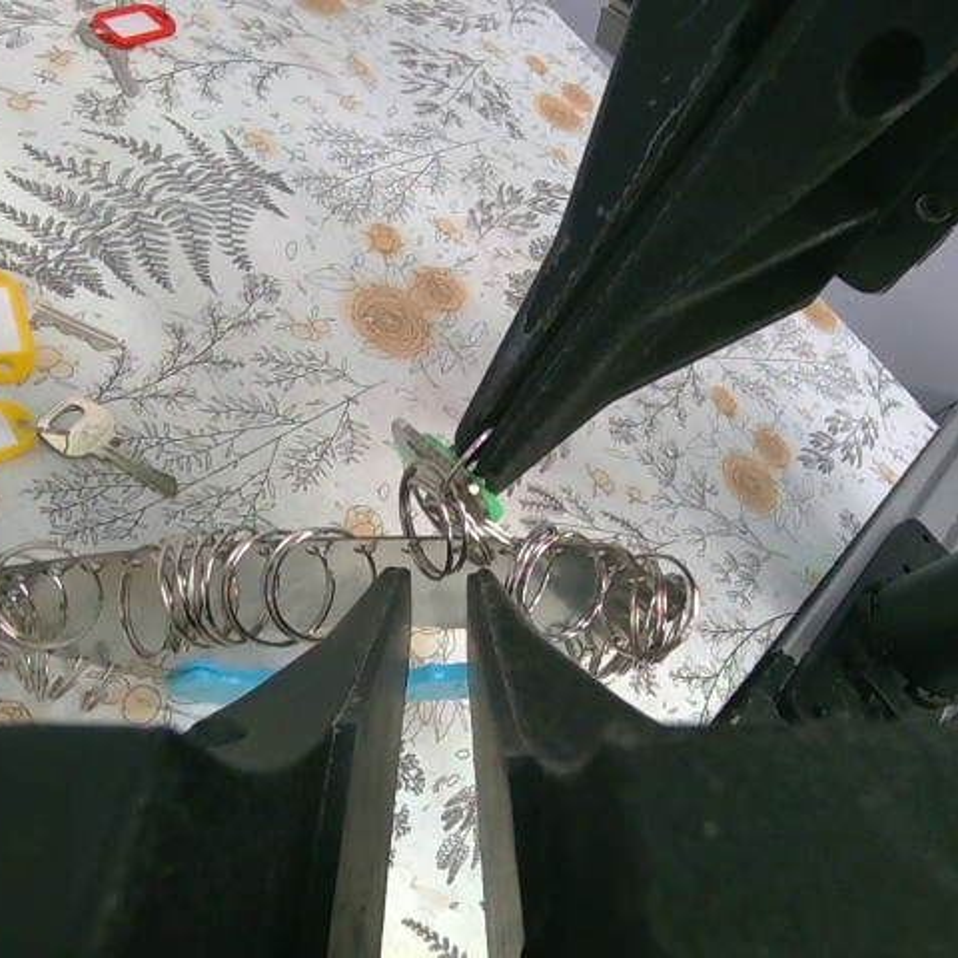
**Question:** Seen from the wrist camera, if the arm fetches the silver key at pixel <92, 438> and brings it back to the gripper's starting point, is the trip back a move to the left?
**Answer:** no

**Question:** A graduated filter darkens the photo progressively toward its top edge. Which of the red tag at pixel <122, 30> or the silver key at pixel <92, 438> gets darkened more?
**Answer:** the red tag

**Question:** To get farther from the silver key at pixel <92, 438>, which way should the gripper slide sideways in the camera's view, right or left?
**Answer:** right

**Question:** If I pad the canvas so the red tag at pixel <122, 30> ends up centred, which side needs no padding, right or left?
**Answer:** right

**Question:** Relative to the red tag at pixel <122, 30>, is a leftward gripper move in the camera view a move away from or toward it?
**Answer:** toward

